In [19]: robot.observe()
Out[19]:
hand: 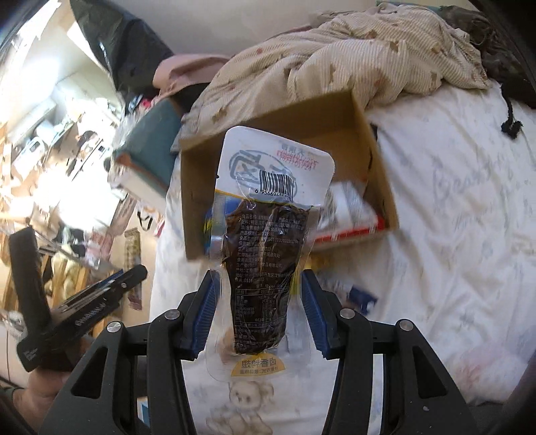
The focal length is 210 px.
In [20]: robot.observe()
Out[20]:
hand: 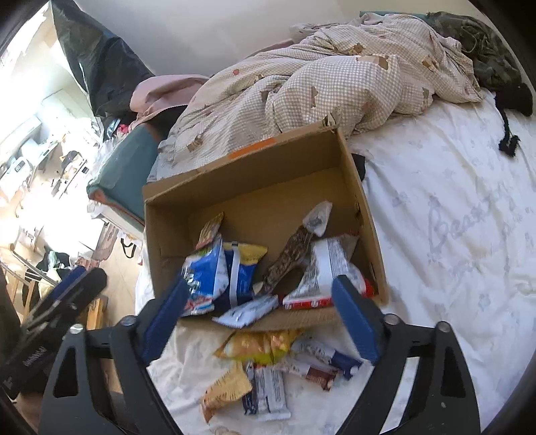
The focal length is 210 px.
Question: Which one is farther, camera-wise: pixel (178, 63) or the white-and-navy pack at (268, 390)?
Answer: pixel (178, 63)

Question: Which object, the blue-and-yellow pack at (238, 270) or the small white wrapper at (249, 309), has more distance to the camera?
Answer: blue-and-yellow pack

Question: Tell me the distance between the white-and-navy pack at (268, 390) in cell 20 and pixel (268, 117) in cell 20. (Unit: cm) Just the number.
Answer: 52.9

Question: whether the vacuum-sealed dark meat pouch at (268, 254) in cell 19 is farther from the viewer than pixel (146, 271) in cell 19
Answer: Nope

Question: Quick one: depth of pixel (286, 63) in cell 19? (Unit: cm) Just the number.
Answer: 44.4

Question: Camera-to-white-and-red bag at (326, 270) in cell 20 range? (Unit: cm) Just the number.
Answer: 20.2

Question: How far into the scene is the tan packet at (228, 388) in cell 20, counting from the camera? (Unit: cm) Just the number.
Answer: 20.8

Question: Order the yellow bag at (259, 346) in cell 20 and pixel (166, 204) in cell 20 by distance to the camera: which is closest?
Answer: yellow bag at (259, 346) in cell 20

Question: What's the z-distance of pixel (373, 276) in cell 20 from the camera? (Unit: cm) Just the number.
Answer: 19.7

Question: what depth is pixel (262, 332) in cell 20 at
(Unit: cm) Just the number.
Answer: 20.2

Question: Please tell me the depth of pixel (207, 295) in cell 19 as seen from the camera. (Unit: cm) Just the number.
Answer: 9.2

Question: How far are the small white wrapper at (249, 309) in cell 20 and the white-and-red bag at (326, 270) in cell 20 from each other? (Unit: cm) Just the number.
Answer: 9.4

